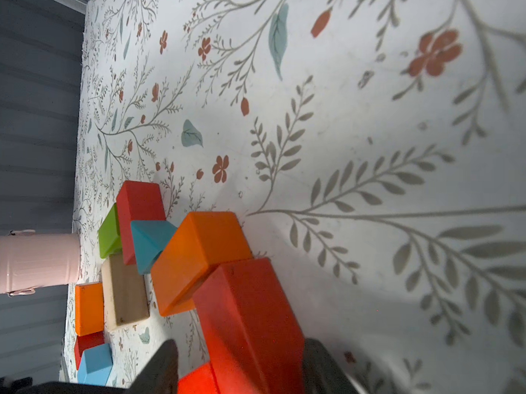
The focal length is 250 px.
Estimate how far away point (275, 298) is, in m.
0.110
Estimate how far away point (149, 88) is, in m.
0.240
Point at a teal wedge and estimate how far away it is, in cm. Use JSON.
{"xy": [150, 242], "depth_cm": 16.4}
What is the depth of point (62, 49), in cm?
51.7
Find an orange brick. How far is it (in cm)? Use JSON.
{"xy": [199, 259], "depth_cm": 11.6}
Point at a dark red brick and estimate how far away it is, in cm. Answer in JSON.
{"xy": [245, 321], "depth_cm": 9.7}
